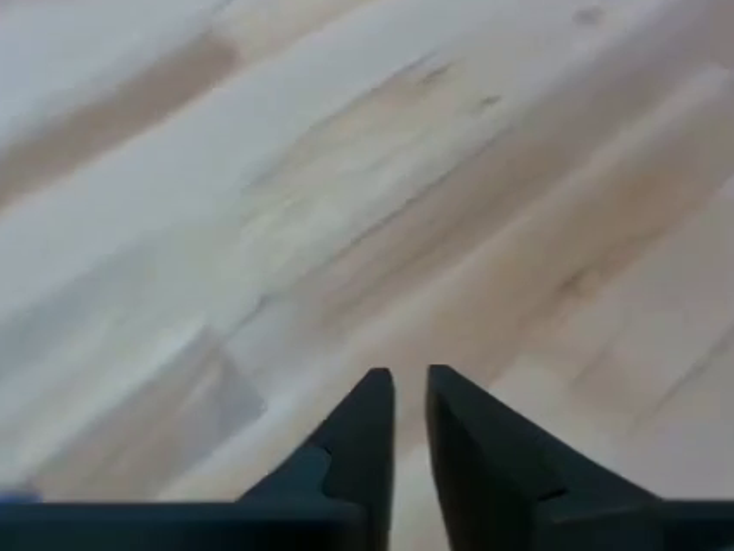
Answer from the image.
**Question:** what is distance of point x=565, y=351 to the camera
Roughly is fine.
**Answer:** Estimated at 21 cm.

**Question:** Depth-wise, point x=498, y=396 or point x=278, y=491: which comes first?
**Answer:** Going with point x=278, y=491.

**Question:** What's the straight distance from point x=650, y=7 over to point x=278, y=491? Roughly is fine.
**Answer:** I get 31 cm.

